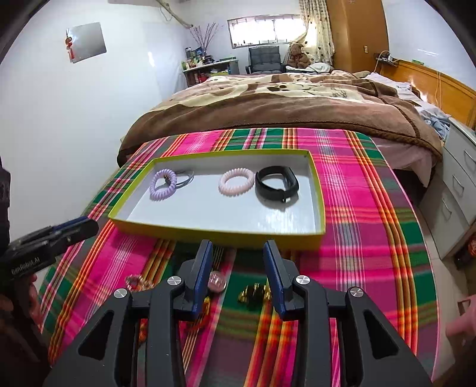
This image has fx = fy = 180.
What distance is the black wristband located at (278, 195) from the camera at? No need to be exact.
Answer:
0.22 meters
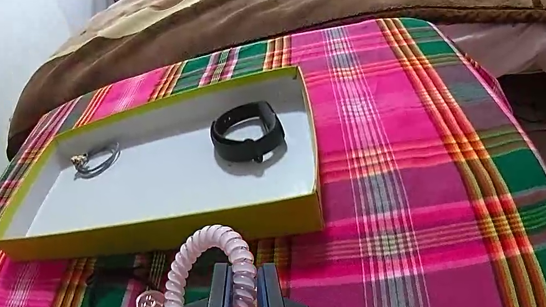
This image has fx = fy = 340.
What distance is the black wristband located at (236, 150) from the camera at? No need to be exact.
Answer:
0.25 meters
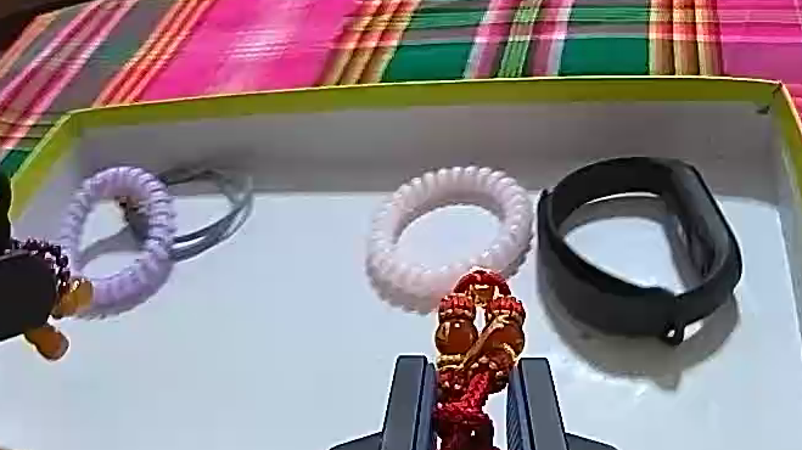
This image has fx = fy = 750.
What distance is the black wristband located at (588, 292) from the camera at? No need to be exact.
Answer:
0.20 meters
